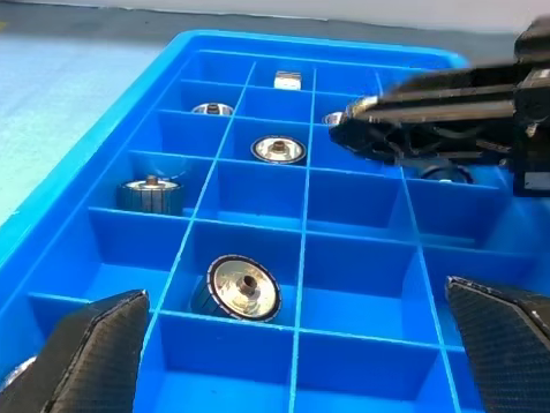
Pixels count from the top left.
Seen from the camera, which is farther off, the spot at (239, 316) or the spot at (354, 305)? -> The spot at (354, 305)
Is the spot at (133, 353) farther from the camera than the spot at (285, 180)? -> No
Please determine whether the spot at (47, 380) is closer to the camera than the spot at (356, 346). -> Yes
Estimate the distance that separates the spot at (47, 380) and the spot at (354, 305). -> 18.6 cm
What is the distance between the camera and the spot at (527, 40)? -> 18.1 cm
If you measured straight from the spot at (285, 180) to the spot at (356, 346) with a ruler, what would you get? -> 11.6 cm
